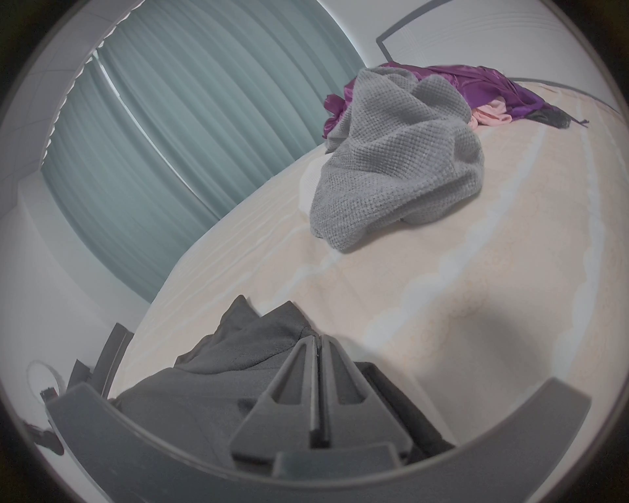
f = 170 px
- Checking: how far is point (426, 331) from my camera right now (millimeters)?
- 67 mm
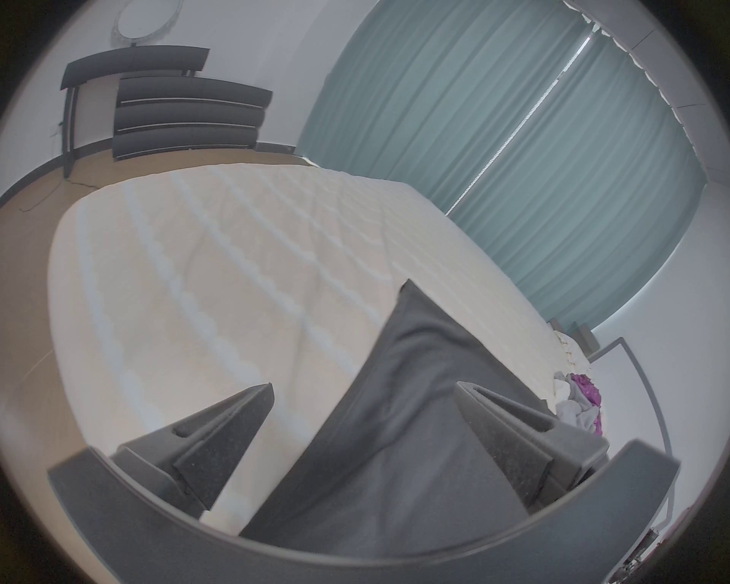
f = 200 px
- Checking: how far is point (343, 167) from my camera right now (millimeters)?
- 1653 mm
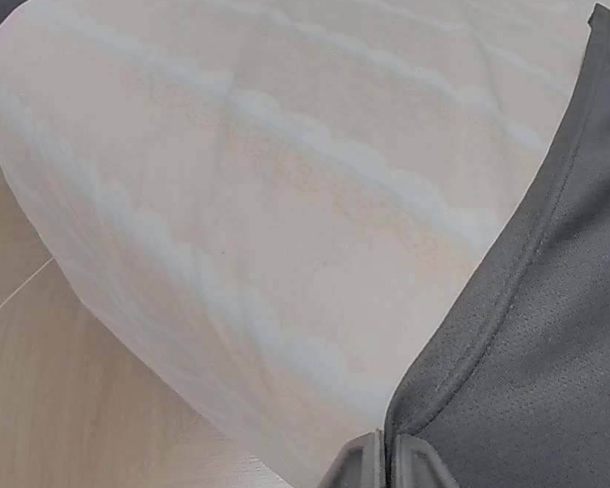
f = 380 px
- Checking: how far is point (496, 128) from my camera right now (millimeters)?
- 171 mm
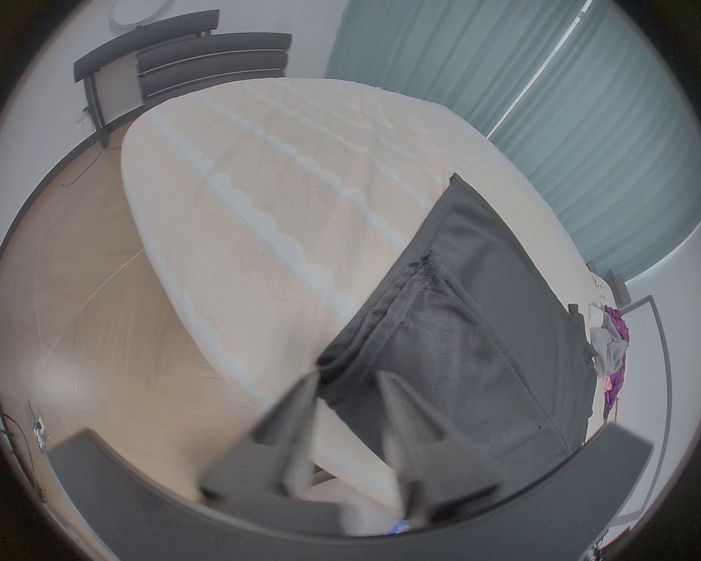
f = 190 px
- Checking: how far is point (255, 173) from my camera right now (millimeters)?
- 136 mm
